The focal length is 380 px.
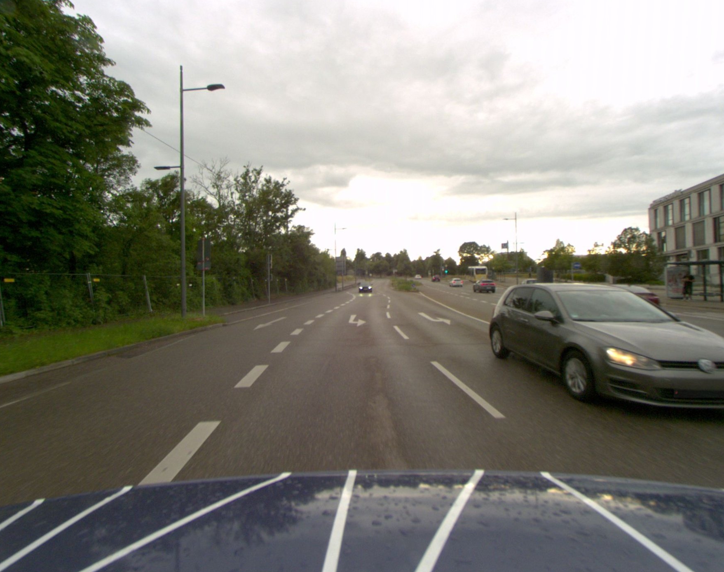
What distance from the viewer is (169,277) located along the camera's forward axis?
21.8 m

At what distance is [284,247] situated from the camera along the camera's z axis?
1501 inches

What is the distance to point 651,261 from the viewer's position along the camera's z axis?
44.6 m

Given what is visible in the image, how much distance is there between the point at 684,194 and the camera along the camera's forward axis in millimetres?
56050

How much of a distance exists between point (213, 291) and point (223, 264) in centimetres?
380

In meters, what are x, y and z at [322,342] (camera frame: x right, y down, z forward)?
(-1.14, 1.58, 10.57)

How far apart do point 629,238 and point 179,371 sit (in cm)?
5085

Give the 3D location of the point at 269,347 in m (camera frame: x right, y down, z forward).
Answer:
(-2.52, 1.64, 10.04)

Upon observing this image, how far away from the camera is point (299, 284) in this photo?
151ft

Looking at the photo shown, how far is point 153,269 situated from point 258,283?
543 inches

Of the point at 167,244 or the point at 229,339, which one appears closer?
the point at 229,339

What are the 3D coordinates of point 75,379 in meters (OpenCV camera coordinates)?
(-5.60, 1.83, 7.19)

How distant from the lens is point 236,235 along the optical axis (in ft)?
110

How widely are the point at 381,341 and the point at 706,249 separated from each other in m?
62.0

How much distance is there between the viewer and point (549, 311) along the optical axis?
7.38m

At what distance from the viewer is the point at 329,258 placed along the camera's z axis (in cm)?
6405

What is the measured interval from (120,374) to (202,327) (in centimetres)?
612

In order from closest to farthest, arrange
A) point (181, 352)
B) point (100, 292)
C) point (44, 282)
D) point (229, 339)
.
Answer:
point (181, 352), point (229, 339), point (44, 282), point (100, 292)

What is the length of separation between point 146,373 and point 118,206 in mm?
12509

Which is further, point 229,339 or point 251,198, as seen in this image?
point 251,198

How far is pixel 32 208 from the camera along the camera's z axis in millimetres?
11922

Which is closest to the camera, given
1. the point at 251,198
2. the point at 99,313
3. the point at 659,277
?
the point at 99,313

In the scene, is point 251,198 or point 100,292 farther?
point 251,198
